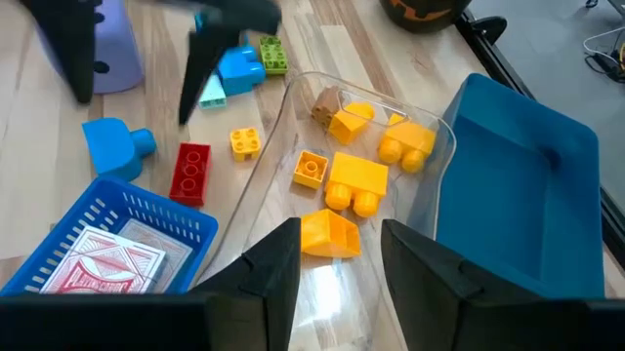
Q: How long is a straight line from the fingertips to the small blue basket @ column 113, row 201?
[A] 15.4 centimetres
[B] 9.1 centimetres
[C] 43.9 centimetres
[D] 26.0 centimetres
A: [D] 26.0 centimetres
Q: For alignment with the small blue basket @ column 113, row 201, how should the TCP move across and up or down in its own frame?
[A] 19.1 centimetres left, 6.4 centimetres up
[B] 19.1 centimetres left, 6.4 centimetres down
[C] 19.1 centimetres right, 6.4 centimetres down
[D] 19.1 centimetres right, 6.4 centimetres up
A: [B] 19.1 centimetres left, 6.4 centimetres down
